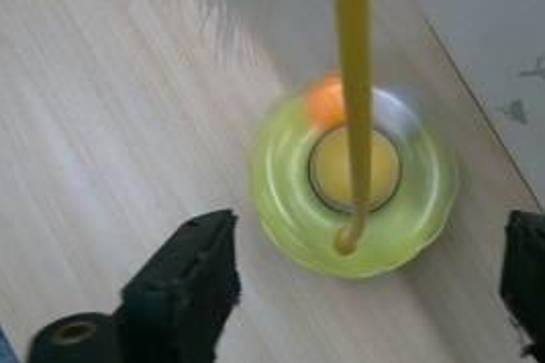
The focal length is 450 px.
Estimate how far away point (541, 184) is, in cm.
21.8
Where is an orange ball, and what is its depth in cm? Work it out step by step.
Position in the image: (325, 98)
Opposite edges: (321, 81), (327, 128)
Span in the image = sqrt((327 - 321)**2 + (128 - 81)**2) = 47 px
Physical span ~ 2.0 cm
Distance = focal length * physical span / span in the image = 450 * 2.0 / 47 = 19.1 cm
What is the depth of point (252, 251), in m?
0.226
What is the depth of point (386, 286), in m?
0.226
